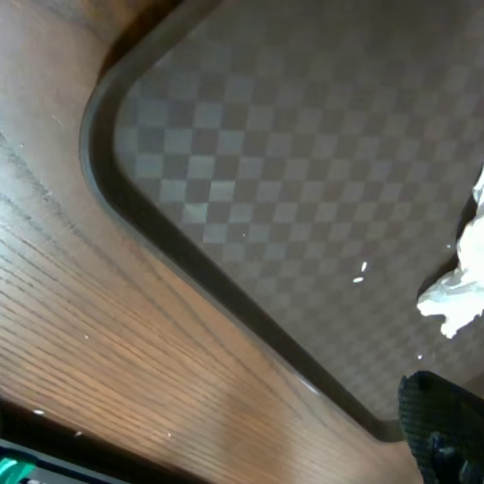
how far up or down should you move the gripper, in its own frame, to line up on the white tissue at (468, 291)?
Move 0.083 meters down.
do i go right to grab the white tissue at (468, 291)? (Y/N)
Y
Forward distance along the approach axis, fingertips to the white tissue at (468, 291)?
0.173 meters from the fingertips.
